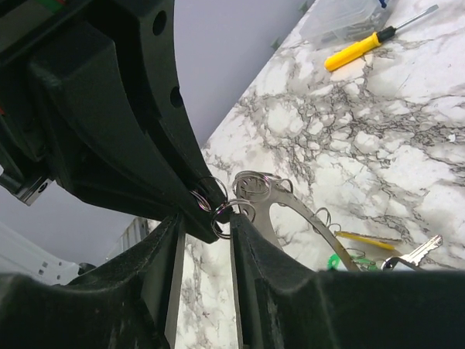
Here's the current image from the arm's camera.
gripper pushed 800 millimetres where it points... still short of the yellow-handled screwdriver located at (353, 51)? Write 1 for yes and 0 for no. -> 0
Operator check: the yellow-handled screwdriver located at (353, 51) left or right of TCP? -> Right
